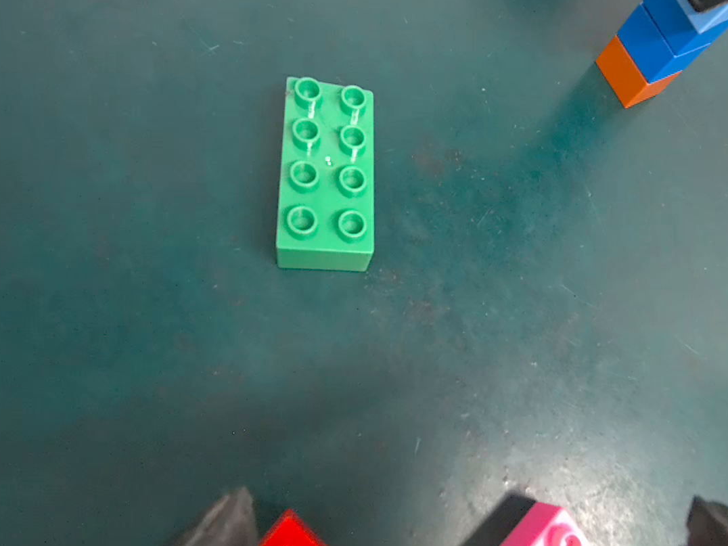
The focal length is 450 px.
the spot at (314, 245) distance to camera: 0.158 meters
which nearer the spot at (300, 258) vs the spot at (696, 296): The spot at (300, 258)
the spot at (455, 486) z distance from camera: 0.154 meters
